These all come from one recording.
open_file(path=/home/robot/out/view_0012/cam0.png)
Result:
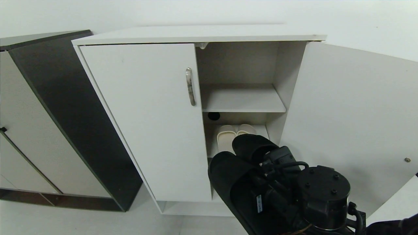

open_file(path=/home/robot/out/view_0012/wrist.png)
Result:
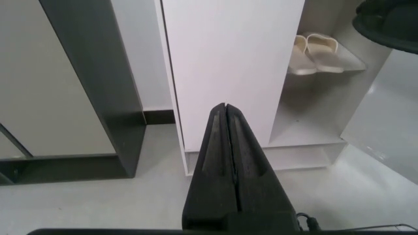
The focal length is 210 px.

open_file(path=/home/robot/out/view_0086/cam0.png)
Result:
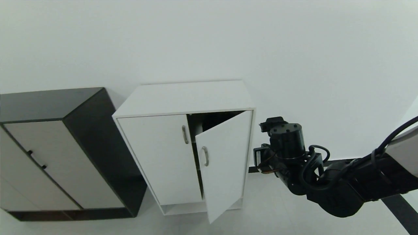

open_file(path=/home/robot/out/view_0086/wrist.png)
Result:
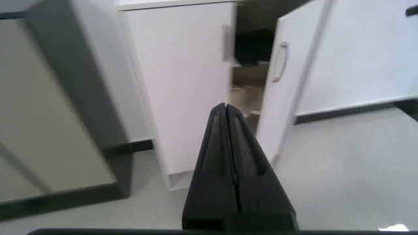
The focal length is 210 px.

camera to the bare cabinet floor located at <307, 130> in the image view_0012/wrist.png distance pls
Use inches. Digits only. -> 28.6
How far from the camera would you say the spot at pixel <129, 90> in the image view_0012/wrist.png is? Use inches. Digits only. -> 30.0
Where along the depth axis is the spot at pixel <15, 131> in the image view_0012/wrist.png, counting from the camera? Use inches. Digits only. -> 23.2
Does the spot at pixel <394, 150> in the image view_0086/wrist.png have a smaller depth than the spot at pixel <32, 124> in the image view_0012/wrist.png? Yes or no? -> No
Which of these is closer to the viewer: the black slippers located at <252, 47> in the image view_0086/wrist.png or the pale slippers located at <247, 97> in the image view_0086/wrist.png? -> black slippers
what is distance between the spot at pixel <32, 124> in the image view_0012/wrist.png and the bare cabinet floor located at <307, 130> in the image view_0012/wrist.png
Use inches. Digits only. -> 32.1
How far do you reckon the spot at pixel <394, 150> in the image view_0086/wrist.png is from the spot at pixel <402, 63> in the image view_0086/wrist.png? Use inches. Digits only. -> 19.3
